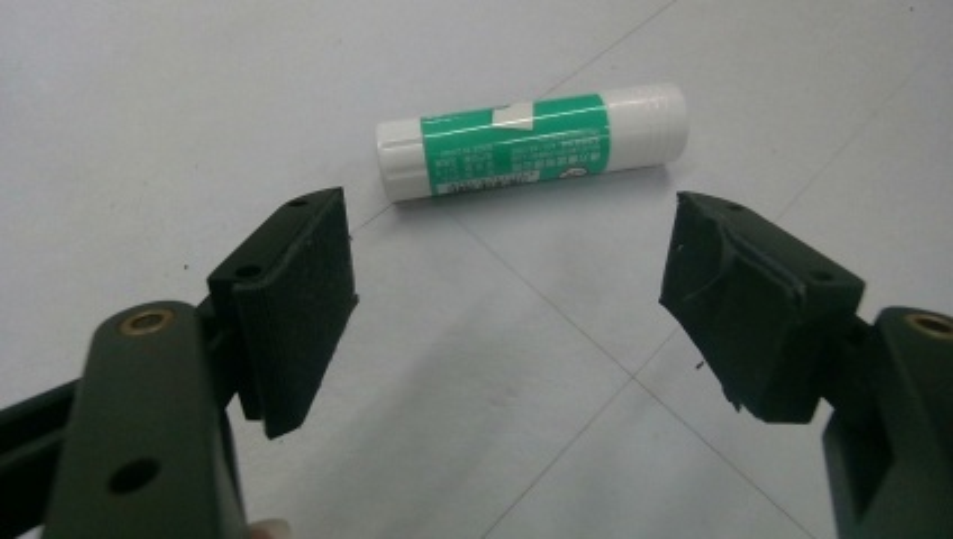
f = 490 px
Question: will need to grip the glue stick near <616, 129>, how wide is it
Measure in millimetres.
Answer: approx. 25 millimetres

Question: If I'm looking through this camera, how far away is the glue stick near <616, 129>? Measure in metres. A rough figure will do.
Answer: approx. 0.15 metres

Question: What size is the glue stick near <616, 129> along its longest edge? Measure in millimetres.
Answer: approx. 96 millimetres

